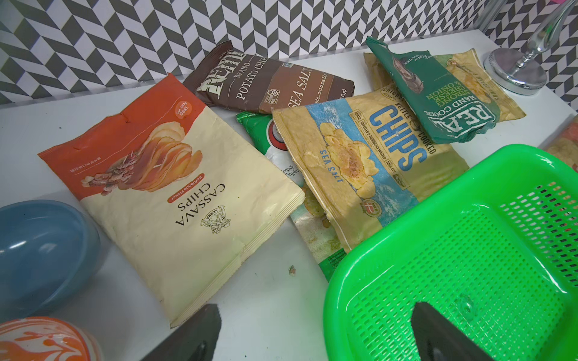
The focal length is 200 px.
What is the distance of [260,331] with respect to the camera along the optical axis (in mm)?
222

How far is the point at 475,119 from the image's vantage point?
0.377 meters

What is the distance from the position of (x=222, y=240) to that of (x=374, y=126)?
11.38 inches

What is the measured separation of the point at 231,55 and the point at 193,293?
1.182ft

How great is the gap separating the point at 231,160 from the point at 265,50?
0.933ft

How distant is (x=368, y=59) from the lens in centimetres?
46.2

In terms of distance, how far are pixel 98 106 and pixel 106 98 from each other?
17 mm

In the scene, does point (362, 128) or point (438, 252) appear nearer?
point (438, 252)

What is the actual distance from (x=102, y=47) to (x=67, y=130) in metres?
0.129

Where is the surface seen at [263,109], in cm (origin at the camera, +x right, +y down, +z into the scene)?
(-6.0, -11.5, 30.3)

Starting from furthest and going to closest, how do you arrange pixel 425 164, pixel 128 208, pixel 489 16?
pixel 489 16, pixel 425 164, pixel 128 208

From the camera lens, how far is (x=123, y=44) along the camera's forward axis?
12.43 inches

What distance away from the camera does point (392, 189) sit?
306 mm

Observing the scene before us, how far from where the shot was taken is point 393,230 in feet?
0.669

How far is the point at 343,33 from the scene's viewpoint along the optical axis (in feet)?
1.533

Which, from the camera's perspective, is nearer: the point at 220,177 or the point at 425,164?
the point at 220,177

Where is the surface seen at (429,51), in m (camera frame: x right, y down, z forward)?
(0.301, -0.317, 0.488)

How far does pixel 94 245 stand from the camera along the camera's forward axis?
0.196m

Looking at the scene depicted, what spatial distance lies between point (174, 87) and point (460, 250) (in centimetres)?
47.6

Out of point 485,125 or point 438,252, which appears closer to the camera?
point 438,252

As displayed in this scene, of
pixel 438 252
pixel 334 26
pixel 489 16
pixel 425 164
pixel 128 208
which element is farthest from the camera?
pixel 489 16

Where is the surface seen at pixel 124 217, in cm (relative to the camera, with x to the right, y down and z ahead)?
(-19.7, 2.7, 22.1)

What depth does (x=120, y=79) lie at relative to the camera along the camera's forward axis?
1.140ft
